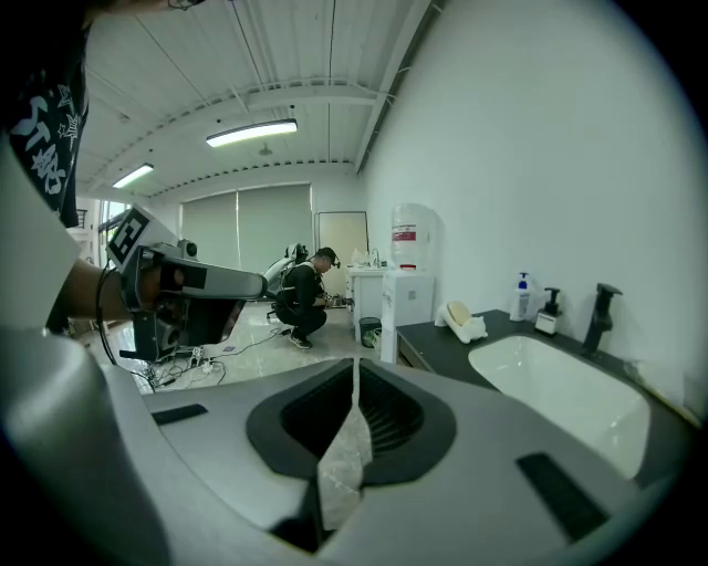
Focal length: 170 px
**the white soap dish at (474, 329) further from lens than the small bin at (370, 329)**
no

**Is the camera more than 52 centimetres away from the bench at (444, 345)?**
no

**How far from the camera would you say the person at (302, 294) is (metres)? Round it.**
Somewhere near 1.60 metres.

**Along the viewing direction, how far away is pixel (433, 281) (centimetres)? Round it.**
105 centimetres or so.

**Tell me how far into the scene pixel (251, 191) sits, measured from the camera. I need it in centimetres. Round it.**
About 310 centimetres from the camera.

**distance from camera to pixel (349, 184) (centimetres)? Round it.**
Its depth is about 322 centimetres.

